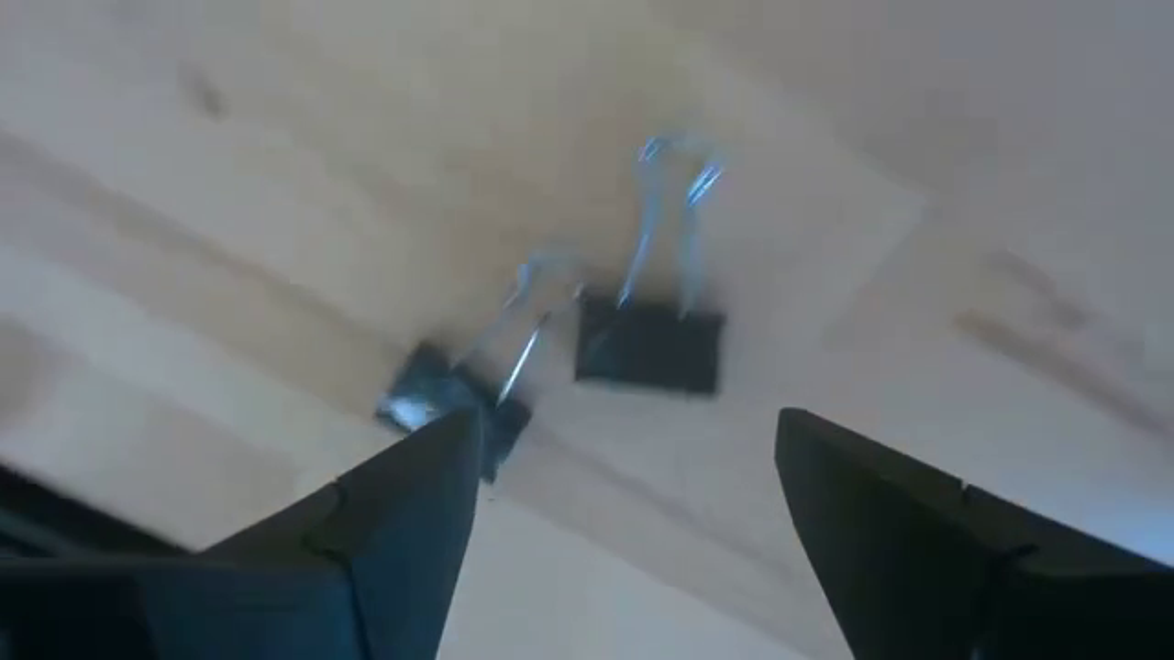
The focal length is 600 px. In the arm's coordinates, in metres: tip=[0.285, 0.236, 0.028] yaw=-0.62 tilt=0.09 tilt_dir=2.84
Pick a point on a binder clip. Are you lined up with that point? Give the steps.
Binder clip: pixel (650, 340)
Where the gripper would land: (643, 357)
Offset right in the image ≈ 0.001 m
Offset up in the image ≈ 0.003 m
Image right, in the arm's axes = (cos(yaw), sin(yaw)) = (cos(-0.62), sin(-0.62)) = (0.814, -0.581)
Image up, in the arm's axes = (-sin(yaw), cos(yaw)) = (0.581, 0.814)
Move = offset right × image right + offset up × image up = 0.001 × (0.814, -0.581) + 0.003 × (0.581, 0.814) = (0.003, 0.002) m
Target = tip + move = (0.285, 0.236) + (0.003, 0.002) = (0.288, 0.238) m
Distance to move = √(0.003² + 0.002²) = 0.004 m
Lined up (within 0.02 m)? 0.004 < 0.02, so yes
